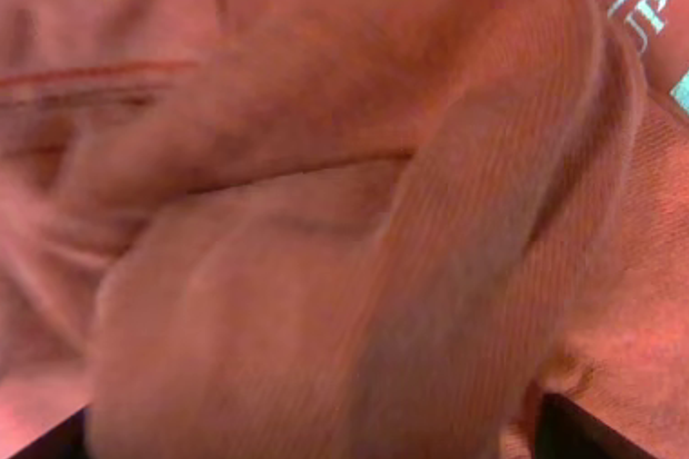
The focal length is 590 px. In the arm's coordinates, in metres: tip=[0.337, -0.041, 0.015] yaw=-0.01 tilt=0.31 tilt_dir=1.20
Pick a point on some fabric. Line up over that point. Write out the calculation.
Fabric: pixel (289, 175)
Going straight down, the gripper lands at: (328, 429)
Gap right in the picture: about -0.006 m
Gap up in the picture: about 0.040 m
Picture right, in the arm's axes = (cos(yaw), sin(yaw)) = (cos(-0.01), sin(-0.01)) = (1.000, -0.010)
Picture up, in the arm's axes = (-sin(yaw), cos(yaw)) = (0.010, 1.000)
Move = gap right * picture right + gap up * picture up = -0.006 * (1.000, -0.010) + 0.040 * (0.010, 1.000) = (-0.006, 0.040) m
Goal = tip + move = (0.337, -0.041) + (-0.006, 0.040) = (0.331, -0.001) m
Length of the move = sqrt((-0.006)^2 + 0.040^2) = 0.040 m
Lined up before the move (within 0.02 m)? 0.040 >= 0.02, so no
